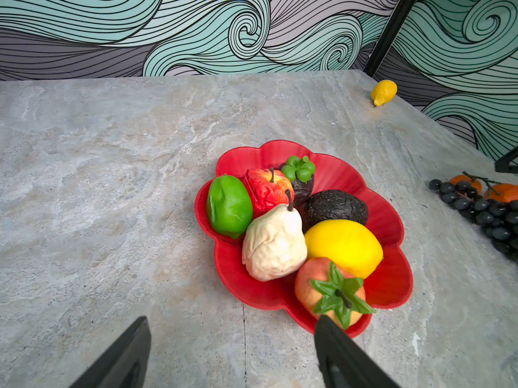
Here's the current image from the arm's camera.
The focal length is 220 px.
Operator: To make more packing room between the gripper and the avocado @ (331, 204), which direction should the avocado be pushed, as seen from the camera, right or left?
[a] left
[b] right
Robot: [b]
Operator: If you push the red apple sideways from its left side, as seen from the camera, does it move away from the gripper or toward the gripper?
[a] toward the gripper
[b] away from the gripper
Robot: [b]
